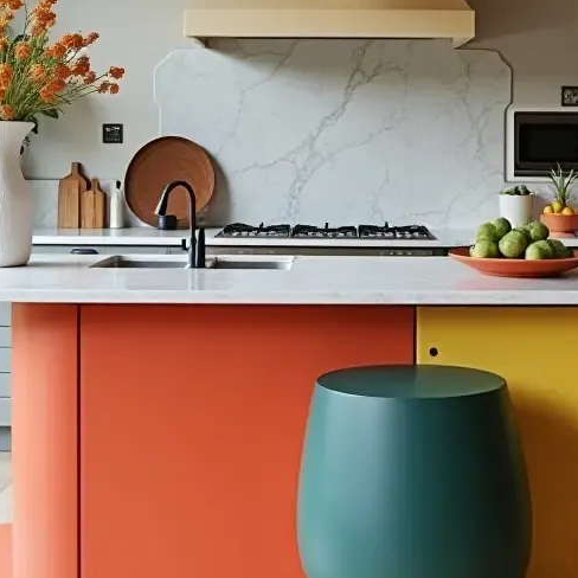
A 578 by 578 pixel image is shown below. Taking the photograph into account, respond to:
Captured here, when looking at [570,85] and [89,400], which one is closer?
[89,400]

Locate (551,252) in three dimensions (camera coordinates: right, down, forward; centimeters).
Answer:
(63, -9, 281)

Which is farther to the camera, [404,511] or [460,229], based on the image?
[460,229]

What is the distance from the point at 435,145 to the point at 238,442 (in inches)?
91.4

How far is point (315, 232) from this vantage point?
444 cm

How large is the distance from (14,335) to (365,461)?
96 centimetres

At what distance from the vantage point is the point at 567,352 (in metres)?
2.74

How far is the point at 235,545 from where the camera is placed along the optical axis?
110 inches

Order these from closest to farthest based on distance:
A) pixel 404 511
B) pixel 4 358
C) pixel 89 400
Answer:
pixel 404 511, pixel 89 400, pixel 4 358

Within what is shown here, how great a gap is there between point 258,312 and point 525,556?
80cm

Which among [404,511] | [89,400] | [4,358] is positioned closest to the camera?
[404,511]

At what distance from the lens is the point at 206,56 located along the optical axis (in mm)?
4809

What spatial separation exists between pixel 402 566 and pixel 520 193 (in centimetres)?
236

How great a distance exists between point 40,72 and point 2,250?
465 millimetres

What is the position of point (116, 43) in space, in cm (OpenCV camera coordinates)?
(-71, -102, 482)

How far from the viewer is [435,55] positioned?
475 centimetres

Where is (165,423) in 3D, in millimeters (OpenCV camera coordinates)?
(-287, 310, 2792)

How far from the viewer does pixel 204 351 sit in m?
2.77

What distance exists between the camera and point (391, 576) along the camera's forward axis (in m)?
2.38

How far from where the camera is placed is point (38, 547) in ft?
9.38

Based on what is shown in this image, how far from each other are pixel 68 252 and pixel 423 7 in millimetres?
1594

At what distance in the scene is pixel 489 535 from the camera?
2.39 meters
